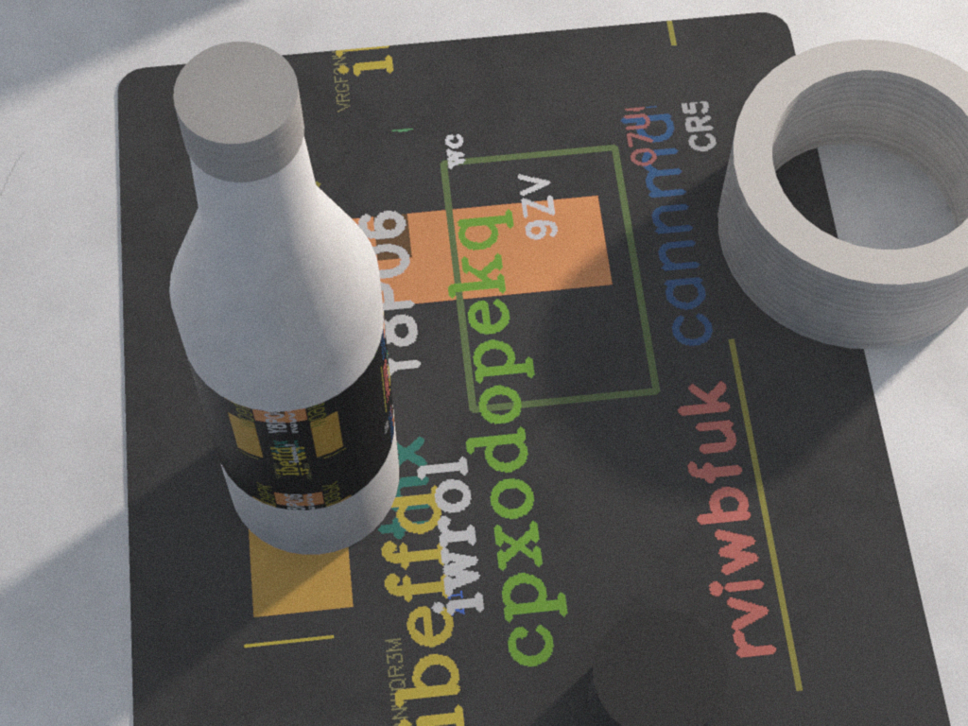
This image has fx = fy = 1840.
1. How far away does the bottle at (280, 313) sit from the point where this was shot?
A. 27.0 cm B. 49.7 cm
B
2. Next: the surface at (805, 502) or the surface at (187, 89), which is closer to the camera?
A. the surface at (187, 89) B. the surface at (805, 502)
A
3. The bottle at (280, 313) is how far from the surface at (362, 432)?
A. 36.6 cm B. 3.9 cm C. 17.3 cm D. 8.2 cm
D
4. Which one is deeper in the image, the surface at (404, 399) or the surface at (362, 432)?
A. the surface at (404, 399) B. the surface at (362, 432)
A
